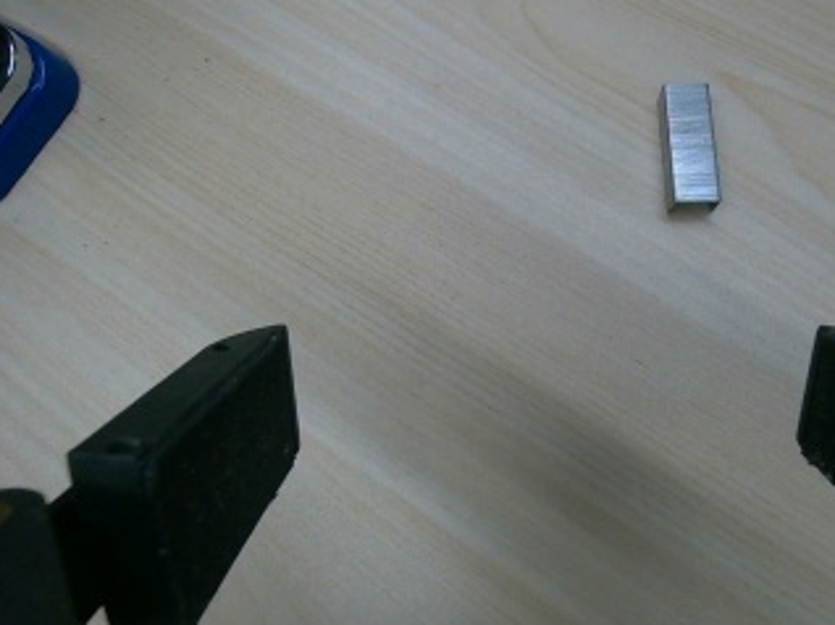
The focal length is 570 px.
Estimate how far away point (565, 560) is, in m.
0.140
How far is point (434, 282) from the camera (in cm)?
15.7
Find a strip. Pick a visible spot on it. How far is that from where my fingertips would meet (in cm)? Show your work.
Where the fingertips would meet: at (543, 348), depth ≈ 11.2 cm
Strip: at (689, 161), depth ≈ 15.2 cm
Forward = object depth - fingertip depth = 15.2 - 11.2 = 4.0 cm
Right of the fingertips ≈ 4.2 cm
Down from the fingertips ≈ -4.8 cm
Total distance = sqrt(forward^2 + right^2 + down^2) = sqrt(4.0^2 + 4.2^2 + (-4.8)^2) = 7.5 cm
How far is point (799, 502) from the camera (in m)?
0.140
